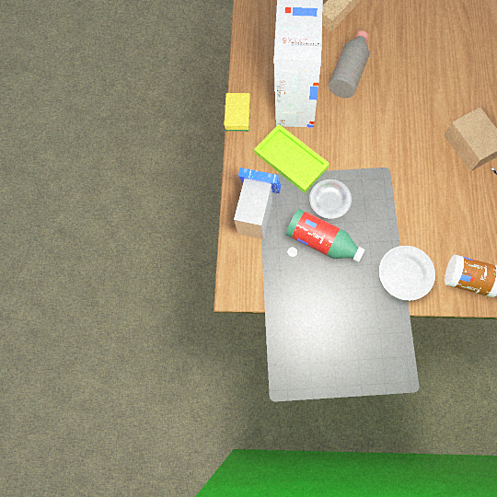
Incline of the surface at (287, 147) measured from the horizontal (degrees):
0
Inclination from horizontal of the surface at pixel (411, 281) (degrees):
0
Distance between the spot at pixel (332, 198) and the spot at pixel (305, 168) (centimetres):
9.4
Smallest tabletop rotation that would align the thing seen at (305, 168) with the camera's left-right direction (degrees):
42
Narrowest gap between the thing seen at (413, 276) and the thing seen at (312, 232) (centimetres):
4.1
